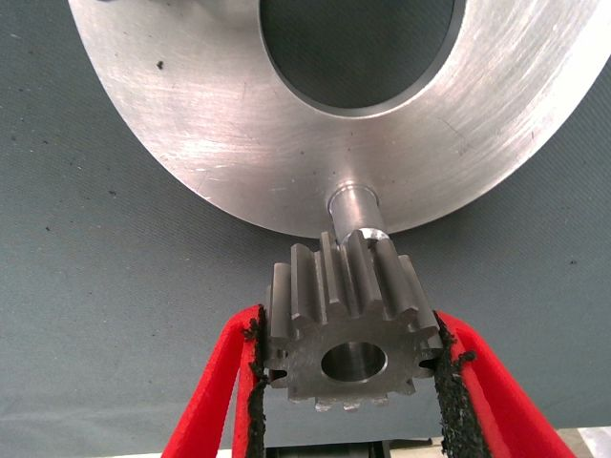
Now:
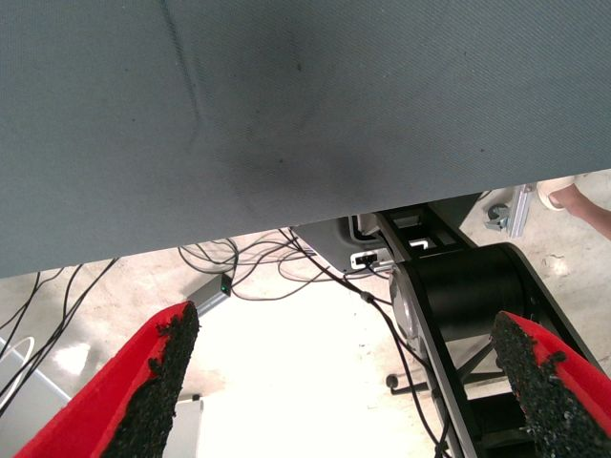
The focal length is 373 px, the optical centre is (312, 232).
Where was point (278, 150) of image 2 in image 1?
out of view
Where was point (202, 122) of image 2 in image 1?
out of view
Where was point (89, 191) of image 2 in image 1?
out of view
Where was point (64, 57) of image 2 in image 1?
out of view
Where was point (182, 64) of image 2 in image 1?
out of view
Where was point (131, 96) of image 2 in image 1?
out of view
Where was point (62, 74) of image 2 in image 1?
out of view
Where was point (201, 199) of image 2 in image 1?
out of view
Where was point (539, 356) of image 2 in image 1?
on the gripper
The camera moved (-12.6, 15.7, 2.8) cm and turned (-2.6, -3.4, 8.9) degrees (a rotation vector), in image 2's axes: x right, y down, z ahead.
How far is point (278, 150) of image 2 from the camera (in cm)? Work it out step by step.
In image 1: out of view, so can't triangulate
Depth by eye ≈ 18.2 cm
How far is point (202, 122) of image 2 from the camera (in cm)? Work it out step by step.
In image 1: out of view, so can't triangulate
Depth by eye ≈ 16.9 cm
